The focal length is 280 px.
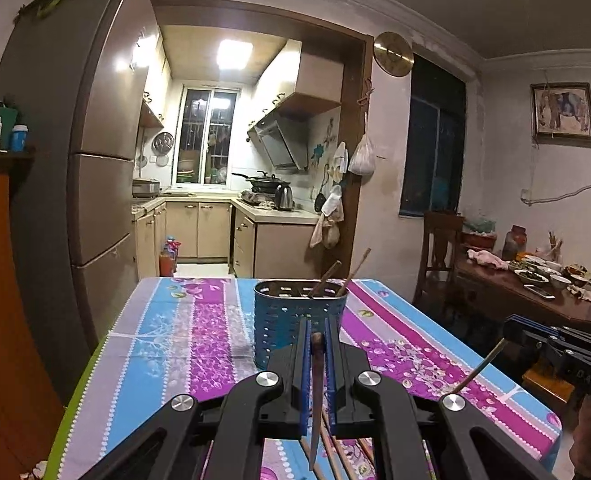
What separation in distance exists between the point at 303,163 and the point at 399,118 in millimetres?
1016

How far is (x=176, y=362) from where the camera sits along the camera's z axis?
1.359 feet

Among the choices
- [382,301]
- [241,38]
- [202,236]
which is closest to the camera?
[382,301]

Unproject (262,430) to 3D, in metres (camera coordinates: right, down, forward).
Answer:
(-0.011, 0.055, 0.065)

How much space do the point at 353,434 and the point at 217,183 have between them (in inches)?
147.38

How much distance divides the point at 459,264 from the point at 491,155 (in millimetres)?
1489

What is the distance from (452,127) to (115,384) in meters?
2.657

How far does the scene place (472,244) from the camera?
1920 millimetres

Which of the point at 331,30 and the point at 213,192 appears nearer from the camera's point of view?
the point at 331,30

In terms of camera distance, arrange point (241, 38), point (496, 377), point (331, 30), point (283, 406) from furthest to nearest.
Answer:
1. point (241, 38)
2. point (331, 30)
3. point (496, 377)
4. point (283, 406)

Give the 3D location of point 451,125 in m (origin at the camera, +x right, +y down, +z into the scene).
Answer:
(1.349, -1.028, 2.001)

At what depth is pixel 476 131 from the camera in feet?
6.596

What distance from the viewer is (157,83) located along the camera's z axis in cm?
219.5

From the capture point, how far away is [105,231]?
2.845 feet

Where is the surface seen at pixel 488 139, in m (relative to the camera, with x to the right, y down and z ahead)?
(1.752, -0.955, 1.963)

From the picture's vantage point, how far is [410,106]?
1783 mm

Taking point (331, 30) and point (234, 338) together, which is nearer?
point (234, 338)

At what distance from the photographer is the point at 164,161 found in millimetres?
3135

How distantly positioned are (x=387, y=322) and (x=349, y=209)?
1.193 metres

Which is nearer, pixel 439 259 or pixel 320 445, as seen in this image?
pixel 320 445

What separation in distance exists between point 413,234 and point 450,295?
1.785 ft

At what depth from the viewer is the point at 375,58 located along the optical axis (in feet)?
4.982

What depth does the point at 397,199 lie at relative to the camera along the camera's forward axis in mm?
1818
